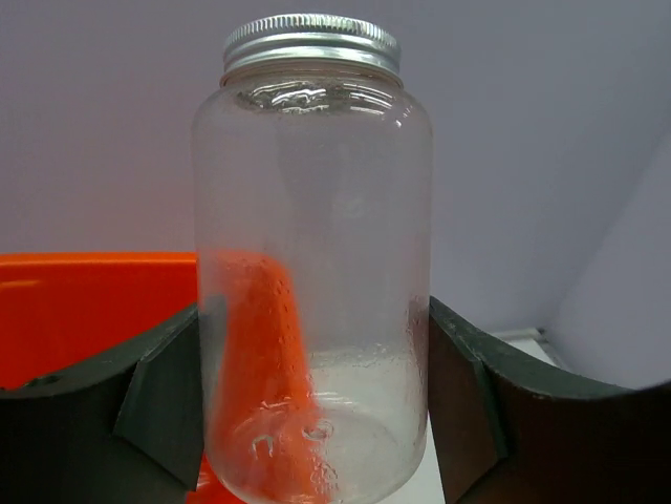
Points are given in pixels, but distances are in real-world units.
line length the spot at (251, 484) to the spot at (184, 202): 529 mm
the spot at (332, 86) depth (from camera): 100 mm
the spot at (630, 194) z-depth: 783 mm
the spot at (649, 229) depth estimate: 752 mm
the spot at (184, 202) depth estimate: 578 mm
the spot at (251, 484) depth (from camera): 106 mm
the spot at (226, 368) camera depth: 112 mm
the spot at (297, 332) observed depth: 107 mm
